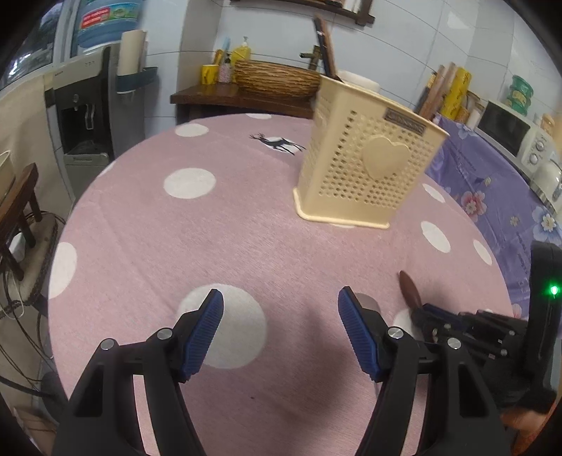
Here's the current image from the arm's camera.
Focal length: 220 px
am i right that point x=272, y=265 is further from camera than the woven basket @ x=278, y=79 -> No
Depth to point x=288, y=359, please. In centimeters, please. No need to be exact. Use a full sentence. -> The z-distance from the camera to point x=288, y=359 is 14 centimeters.
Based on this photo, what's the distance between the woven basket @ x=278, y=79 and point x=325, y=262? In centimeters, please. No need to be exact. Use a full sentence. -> The actual distance between the woven basket @ x=278, y=79 and point x=325, y=262 is close to 72 centimeters.
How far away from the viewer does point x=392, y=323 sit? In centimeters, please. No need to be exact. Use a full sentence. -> The range from the camera to point x=392, y=323 is 17 centimeters.
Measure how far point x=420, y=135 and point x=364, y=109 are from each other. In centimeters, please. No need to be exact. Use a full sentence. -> The distance separating point x=420, y=135 and point x=364, y=109 is roughly 7 centimeters.
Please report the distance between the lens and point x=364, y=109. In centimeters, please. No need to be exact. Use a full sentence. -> Measured from the camera, point x=364, y=109 is 15 centimeters away.
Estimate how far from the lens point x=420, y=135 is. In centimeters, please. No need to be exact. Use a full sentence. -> Point x=420, y=135 sits 17 centimeters from the camera.
